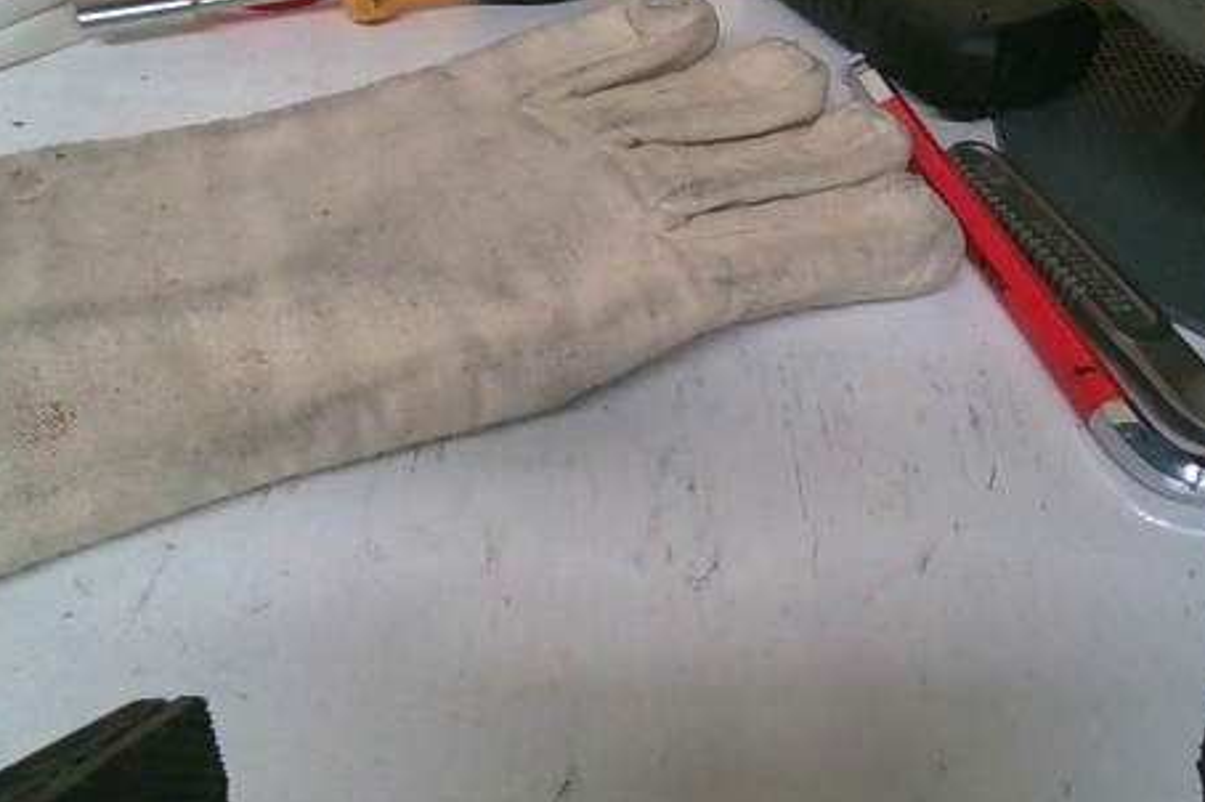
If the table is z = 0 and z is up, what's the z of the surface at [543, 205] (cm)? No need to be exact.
2

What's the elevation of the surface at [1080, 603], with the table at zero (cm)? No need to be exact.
0

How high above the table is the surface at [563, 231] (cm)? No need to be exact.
2

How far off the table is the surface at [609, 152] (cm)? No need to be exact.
2

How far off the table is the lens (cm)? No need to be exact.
18

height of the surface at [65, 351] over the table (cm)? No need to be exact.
2

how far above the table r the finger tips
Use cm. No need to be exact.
8

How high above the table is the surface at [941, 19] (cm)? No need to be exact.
3

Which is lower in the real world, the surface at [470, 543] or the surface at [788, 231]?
surface at [470, 543]

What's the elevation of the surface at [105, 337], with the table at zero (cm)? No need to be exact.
2

